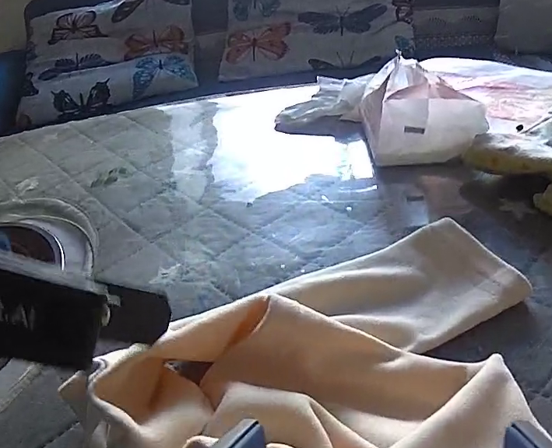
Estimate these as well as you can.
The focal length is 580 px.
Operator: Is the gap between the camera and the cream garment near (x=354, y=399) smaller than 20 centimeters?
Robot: Nope
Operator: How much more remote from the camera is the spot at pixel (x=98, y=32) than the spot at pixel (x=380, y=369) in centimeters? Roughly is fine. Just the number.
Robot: 158
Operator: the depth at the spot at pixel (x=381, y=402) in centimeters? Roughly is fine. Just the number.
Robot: 24
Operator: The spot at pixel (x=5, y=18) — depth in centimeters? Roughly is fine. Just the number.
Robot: 203
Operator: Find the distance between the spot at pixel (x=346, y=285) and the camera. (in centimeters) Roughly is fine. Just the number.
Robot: 31
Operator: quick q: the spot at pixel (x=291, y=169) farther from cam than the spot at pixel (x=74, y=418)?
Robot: Yep
